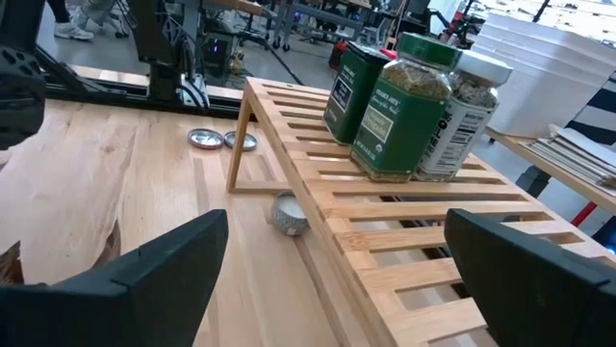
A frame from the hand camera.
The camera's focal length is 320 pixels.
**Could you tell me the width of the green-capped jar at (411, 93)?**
5.3 cm

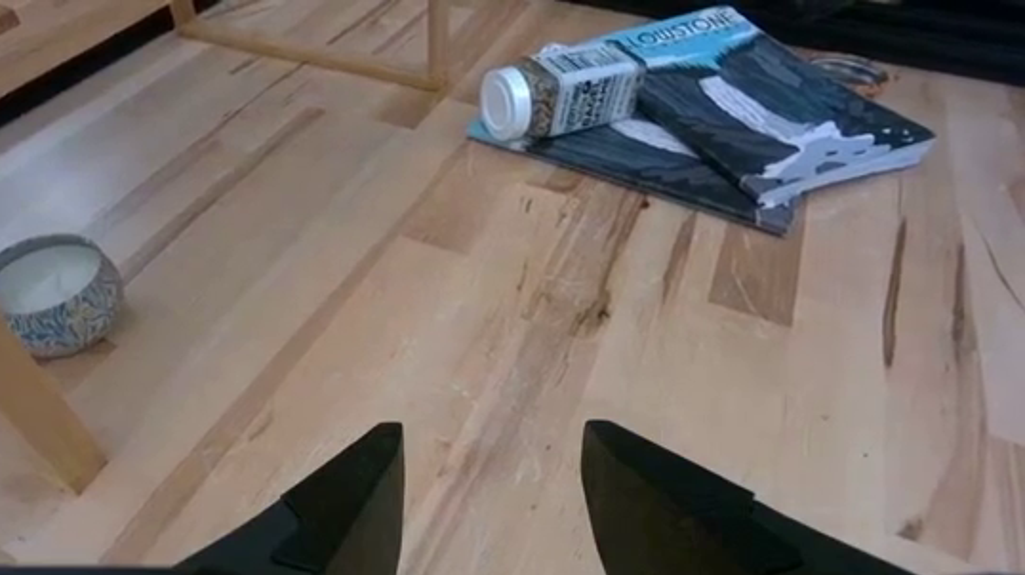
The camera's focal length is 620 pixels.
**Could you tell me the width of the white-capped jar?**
5.8 cm

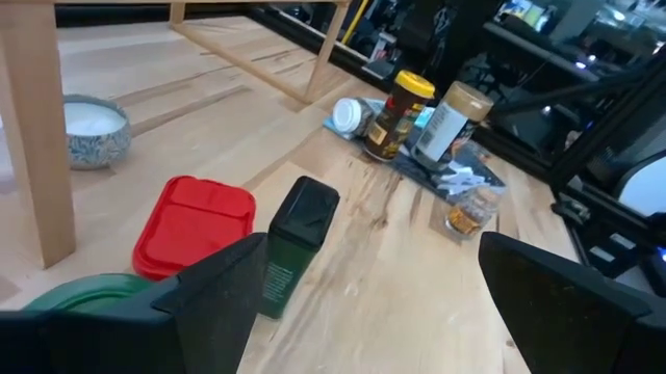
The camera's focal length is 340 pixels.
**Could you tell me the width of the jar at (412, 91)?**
4.3 cm

